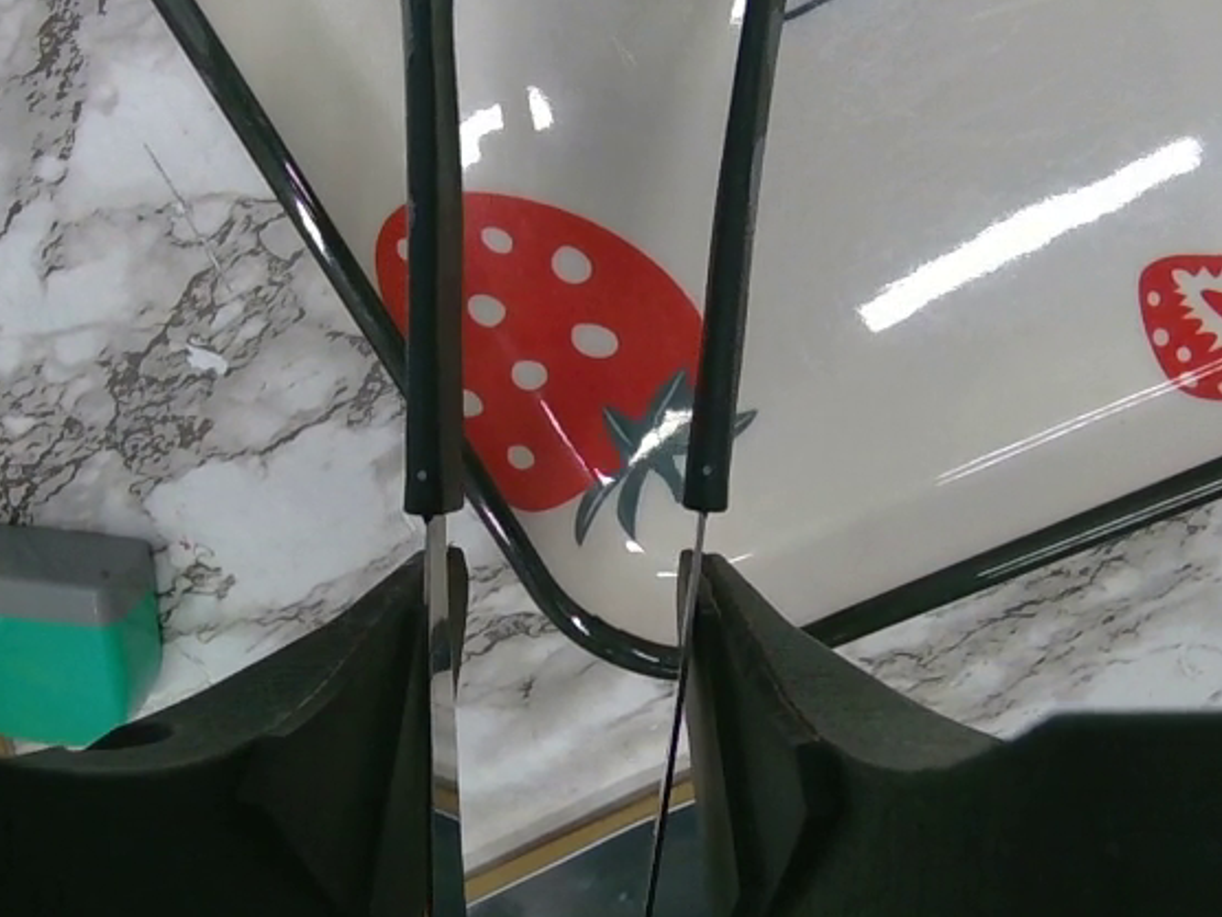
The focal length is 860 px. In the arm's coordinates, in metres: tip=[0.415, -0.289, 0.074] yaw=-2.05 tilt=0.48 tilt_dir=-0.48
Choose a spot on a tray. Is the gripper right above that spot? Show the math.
Tray: at (998, 231)
Going straight down, the gripper lands at: (579, 465)
Offset right in the image ≈ 0.086 m
Offset up in the image ≈ 0.050 m
Image right, in the arm's axes = (cos(yaw), sin(yaw)) = (cos(-2.05), sin(-2.05)) = (-0.461, -0.887)
Image up, in the arm's axes = (-sin(yaw), cos(yaw)) = (0.887, -0.461)
Move = offset right × image right + offset up × image up = 0.086 × (-0.461, -0.887) + 0.050 × (0.887, -0.461) = (0.005, -0.099) m
Target = tip + move = (0.415, -0.289) + (0.005, -0.099) = (0.420, -0.388) m
Length of the move = √(0.005² + (-0.099)²) = 0.099 m
Lined up (within 0.02 m)? 0.099 ≥ 0.02, so no
